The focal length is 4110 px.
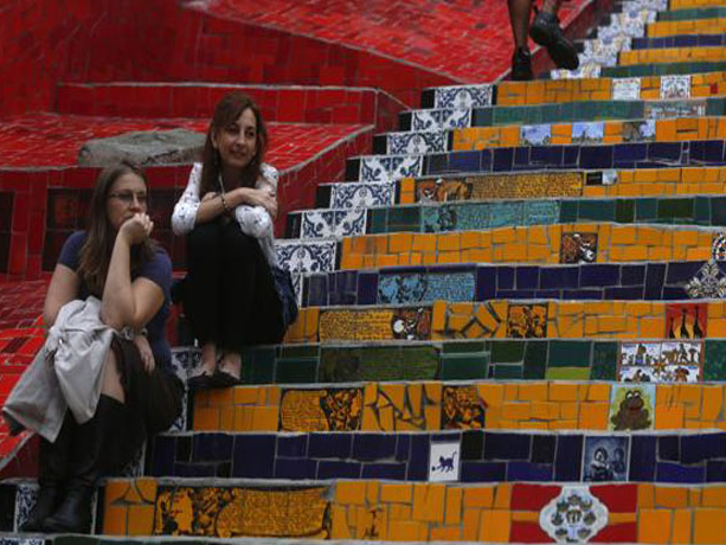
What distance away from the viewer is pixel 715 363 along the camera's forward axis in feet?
40.7

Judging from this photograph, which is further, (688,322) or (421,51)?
(421,51)

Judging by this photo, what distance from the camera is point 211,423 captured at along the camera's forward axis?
1307 cm

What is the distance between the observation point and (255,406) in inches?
513

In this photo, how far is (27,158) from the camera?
17.2 m

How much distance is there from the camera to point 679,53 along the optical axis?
68.7ft

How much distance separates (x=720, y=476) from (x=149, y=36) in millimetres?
10856

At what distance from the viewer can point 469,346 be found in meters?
13.0

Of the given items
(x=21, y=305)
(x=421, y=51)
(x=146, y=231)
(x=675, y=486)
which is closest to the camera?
(x=675, y=486)

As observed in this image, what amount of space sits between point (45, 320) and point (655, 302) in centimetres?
194

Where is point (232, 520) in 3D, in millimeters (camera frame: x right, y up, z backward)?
(-376, -716, -11869)

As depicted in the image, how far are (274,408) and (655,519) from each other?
247 cm

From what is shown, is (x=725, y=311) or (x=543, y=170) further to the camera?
(x=543, y=170)

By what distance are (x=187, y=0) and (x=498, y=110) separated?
14.9 ft

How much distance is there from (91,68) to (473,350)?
779 cm

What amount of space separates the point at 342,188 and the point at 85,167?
1.07 metres

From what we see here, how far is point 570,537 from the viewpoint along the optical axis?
1091cm

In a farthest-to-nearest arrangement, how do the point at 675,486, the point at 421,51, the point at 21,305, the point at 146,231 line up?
the point at 421,51 → the point at 21,305 → the point at 146,231 → the point at 675,486

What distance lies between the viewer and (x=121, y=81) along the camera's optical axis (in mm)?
21021

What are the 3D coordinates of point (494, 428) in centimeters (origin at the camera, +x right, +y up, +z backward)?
(39, -46, -1217)

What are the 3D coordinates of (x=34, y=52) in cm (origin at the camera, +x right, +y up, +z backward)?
(-155, 104, -1946)

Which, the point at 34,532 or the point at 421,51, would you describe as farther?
the point at 421,51

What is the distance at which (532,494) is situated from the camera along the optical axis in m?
11.0
